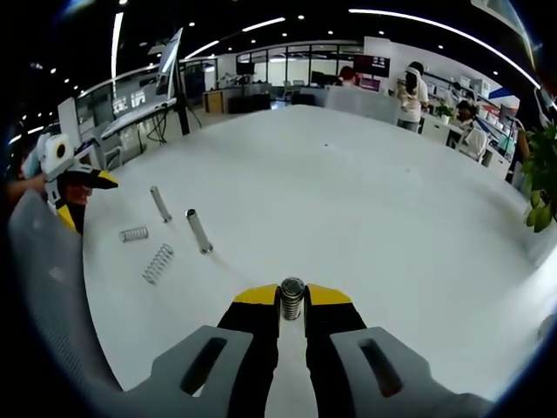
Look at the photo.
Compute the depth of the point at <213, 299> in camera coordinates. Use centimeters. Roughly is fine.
15 centimeters.
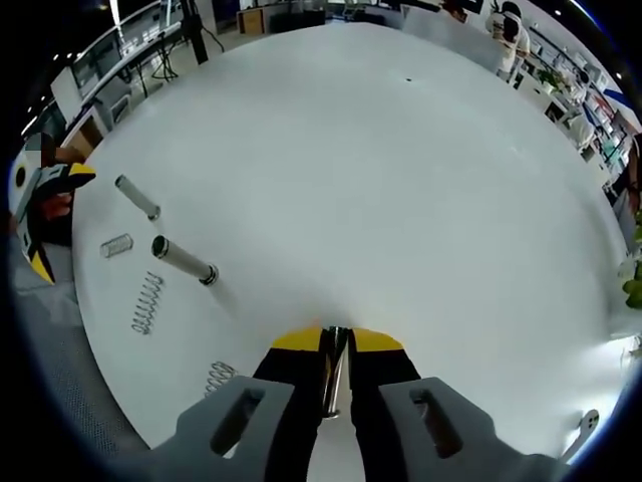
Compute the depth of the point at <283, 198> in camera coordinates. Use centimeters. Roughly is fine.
16 centimeters.
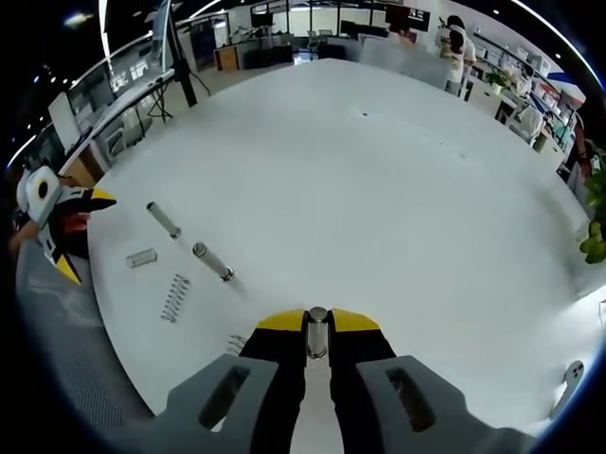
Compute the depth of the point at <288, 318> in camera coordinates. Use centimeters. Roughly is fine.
10 centimeters.
